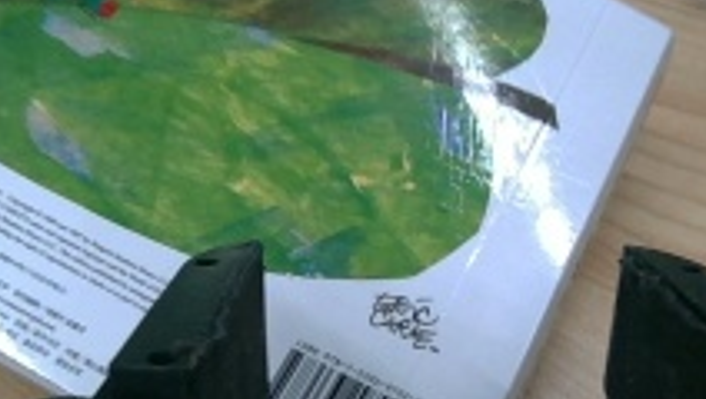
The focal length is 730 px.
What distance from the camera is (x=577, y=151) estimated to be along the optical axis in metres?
0.134

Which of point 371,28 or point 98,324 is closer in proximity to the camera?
point 98,324

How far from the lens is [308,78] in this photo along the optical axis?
0.141 metres

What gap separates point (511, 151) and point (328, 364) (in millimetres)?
53

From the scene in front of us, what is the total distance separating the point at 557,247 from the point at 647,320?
42mm

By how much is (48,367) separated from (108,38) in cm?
6.5

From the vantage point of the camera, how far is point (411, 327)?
0.366ft

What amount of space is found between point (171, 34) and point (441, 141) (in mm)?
56

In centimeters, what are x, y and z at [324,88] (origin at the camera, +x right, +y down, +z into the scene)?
(-0.5, -2.1, 14.0)

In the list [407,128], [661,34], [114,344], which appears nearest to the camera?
[114,344]

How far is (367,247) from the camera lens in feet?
0.394

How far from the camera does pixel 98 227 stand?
0.122m

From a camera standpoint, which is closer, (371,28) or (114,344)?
(114,344)

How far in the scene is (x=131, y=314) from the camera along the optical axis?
0.114m

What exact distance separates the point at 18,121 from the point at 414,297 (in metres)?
0.075

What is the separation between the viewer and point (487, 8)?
6.05 inches

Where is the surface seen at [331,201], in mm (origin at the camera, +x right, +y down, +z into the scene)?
(-4, 1, 126)

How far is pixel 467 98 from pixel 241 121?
43mm

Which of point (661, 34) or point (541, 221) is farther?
point (661, 34)

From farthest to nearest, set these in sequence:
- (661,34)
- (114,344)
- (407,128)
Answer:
(661,34)
(407,128)
(114,344)

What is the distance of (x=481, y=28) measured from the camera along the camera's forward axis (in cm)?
15.0

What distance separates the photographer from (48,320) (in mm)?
111

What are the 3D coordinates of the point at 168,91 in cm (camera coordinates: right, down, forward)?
(-3.4, -1.9, 13.7)
